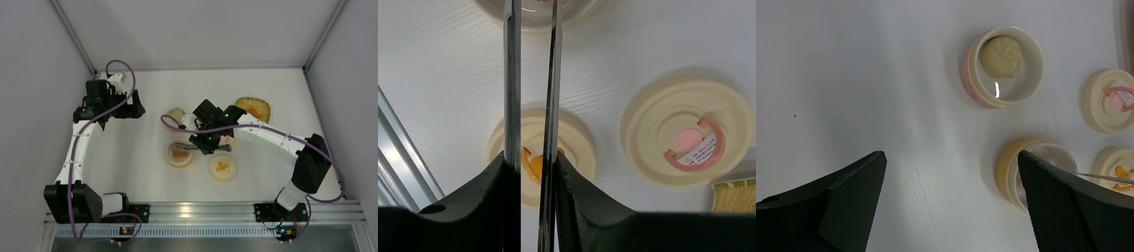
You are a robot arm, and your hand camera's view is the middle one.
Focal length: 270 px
1. Is the pink-marked lid at 661,128's width under 0.068 m?
(A) No
(B) Yes
(A)
2. Guess how far the orange-marked lid at 575,148 is from the lens.
(A) 0.171 m
(B) 0.268 m
(B)
3. Where along the depth axis is the yellow woven tray at 737,195, counting from the camera?
(A) 0.475 m
(B) 0.261 m
(B)
